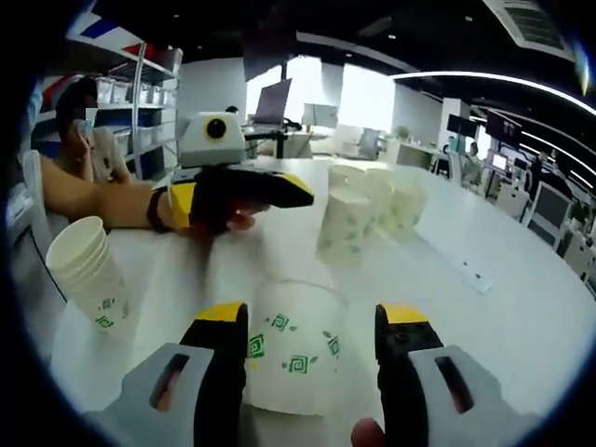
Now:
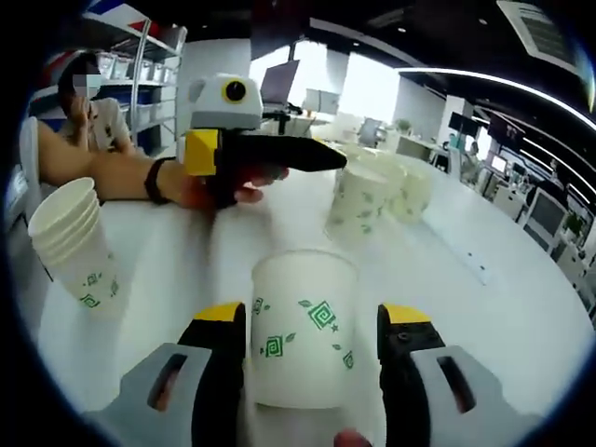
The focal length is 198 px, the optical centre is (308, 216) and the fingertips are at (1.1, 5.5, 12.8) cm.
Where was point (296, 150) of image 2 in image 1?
[272, 186]
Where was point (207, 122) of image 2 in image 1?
[193, 160]
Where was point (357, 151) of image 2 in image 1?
[346, 171]
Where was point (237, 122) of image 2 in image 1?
[221, 158]
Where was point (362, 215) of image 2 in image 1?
[348, 237]
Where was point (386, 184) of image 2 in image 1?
[371, 205]
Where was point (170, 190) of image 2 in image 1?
[170, 219]
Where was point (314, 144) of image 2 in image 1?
[285, 182]
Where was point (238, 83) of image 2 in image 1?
[218, 120]
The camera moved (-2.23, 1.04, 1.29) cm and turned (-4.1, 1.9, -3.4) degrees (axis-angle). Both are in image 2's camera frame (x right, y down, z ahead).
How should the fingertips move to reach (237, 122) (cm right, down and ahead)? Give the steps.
Match in image 1: (221, 158)
Lens distortion: too large to triangulate
Depth by eye ≈ 18.8 cm
Right of the camera ≈ -7.8 cm
Down from the camera ≈ -10.2 cm
Offset = (right, down, depth) - fingertips = (-7.8, -10.2, 18.8) - (1.1, 5.5, 12.8) = (-8.9, -15.7, 6.0) cm
Would closing now pinch that exact spot? no
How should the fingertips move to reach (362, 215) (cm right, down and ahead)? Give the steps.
Match in image 1: (348, 237)
Lens distortion: small
Corrected for the turn = (348, 237) rotated by (4.1, -1.9, 3.4) degrees = (340, 225)
Parallax in x = 340 - 362 = -22 px
Pixels from centre = 340 - 308 = 32 px
Depth = (focal length * move right - pixels from centre * move ahead) / parallax = (198 * (-2.23) - 32 * 1.29) / (-22) = (-441.54 - 41.28) / (-22) = -482.82 / (-22) = 21.9 cm
Right of the camera = (x - centre x) * depth / focal length = (362 - 308) * 21.9 / 198 = 6.0 cm
Down from the camera = (y - centre y) * depth / focal length = (215 - 216) * 21.9 / 198 = -0.1 cm
Offset = (right, down, depth) - fingertips = (6.0, -0.1, 21.9) - (1.1, 5.5, 12.8) = (4.9, -5.6, 9.1) cm
Would closing now pinch that exact spot? no
